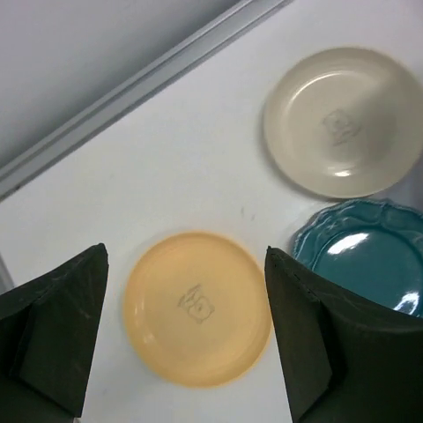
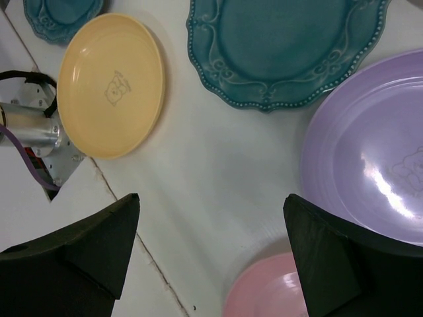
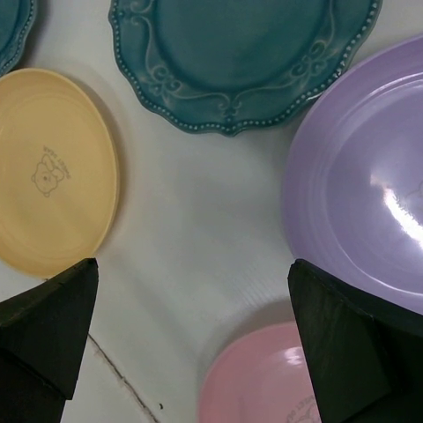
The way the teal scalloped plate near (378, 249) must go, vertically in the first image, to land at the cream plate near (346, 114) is up.
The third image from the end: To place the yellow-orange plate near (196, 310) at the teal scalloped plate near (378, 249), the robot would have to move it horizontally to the right in the image.
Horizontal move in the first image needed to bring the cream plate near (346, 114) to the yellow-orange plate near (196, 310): left.
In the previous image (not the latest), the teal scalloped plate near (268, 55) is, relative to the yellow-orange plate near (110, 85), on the right.
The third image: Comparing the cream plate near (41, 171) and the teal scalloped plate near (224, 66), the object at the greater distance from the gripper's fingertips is the cream plate.
